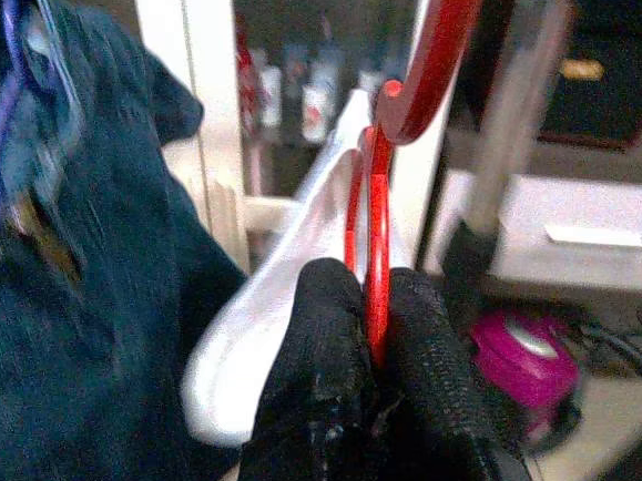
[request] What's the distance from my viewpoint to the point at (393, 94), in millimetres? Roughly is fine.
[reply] 73 millimeters
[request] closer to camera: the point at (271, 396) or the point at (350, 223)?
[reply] the point at (271, 396)
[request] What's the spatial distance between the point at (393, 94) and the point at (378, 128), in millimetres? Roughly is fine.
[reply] 6 millimeters
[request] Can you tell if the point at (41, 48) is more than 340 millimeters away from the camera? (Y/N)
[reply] N
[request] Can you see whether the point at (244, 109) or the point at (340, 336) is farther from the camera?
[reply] the point at (244, 109)
